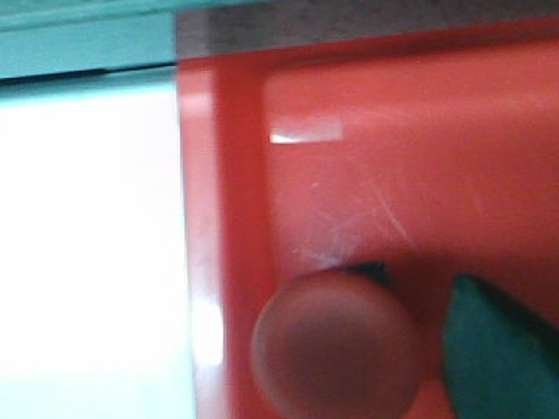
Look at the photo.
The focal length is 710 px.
<question>I'm checking: pixel (512, 91) further than 50 cm from the camera? Answer yes or no.</question>
<answer>No.</answer>
<question>Which is farther away in this picture, pixel (104, 385) or pixel (497, 291)?</question>
<answer>Pixel (104, 385).</answer>
<question>What depth would a depth sensor at the camera report for pixel (401, 242)?</question>
<answer>Roughly 24.2 cm.</answer>
